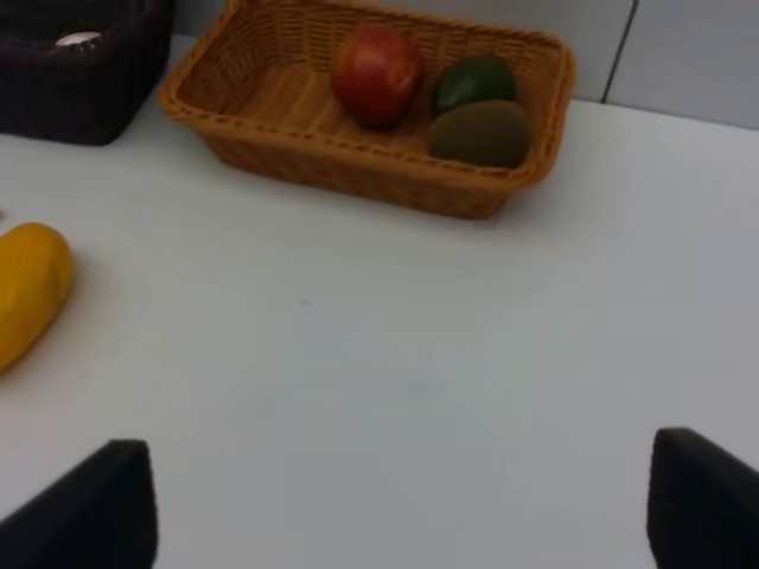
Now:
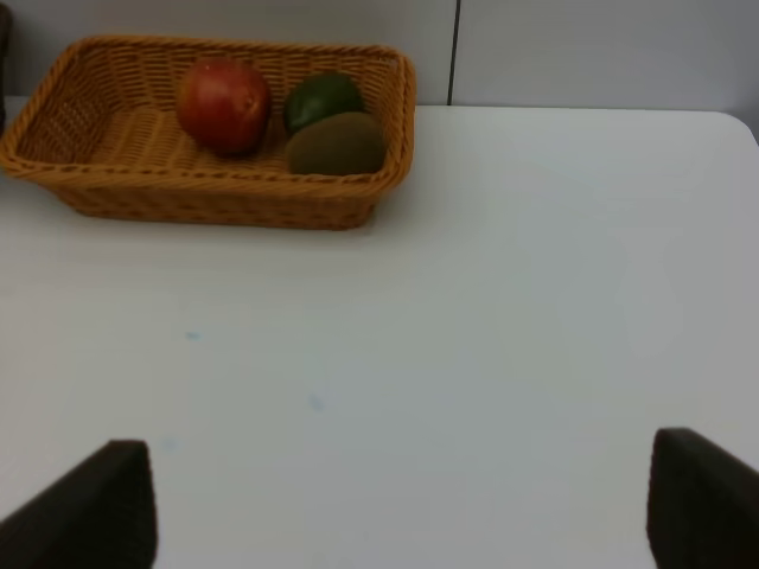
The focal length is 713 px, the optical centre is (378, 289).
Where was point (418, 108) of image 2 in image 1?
[571, 103]
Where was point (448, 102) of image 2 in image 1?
[603, 99]
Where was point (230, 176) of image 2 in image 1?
[372, 150]
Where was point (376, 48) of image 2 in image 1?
[540, 34]
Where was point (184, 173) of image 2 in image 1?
[328, 141]
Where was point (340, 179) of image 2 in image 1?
[479, 170]
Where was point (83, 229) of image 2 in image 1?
[225, 176]
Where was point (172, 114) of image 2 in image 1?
[325, 76]
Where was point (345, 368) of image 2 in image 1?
[449, 360]
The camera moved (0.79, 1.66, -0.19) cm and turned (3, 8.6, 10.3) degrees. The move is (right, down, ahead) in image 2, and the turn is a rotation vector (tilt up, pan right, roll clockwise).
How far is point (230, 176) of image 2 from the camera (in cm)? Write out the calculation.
Same point in image 1: (372, 150)
Lens distortion: small
With the camera's turn undone = (372, 150) rotated by (-3, -8.6, -10.3) degrees = (243, 199)
Parallax in y = 199 − 176 = 23 px
Pixels from centre = 199 − 289 = -90 px
Depth = (focal length × move down − pixels from centre × move ahead) ÷ parallax = (713 × 1.66 − (-90) × (-0.19)) ÷ 23 = (1183.58 − 17.1) ÷ 23 = 1166.48 ÷ 23 = 50.7 cm
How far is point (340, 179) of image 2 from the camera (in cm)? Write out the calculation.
Same point in image 1: (479, 170)
Lens distortion: small
With the camera's turn undone = (479, 170) rotated by (-3, -8.6, -10.3) degrees = (352, 202)
Parallax in y = 202 − 179 = 23 px
Pixels from centre = 202 − 289 = -87 px
Depth = (focal length × move down − pixels from centre × move ahead) ÷ parallax = (713 × 1.66 − (-87) × (-0.19)) ÷ 23 = (1183.58 − 16.53) ÷ 23 = 1167.05 ÷ 23 = 50.7 cm
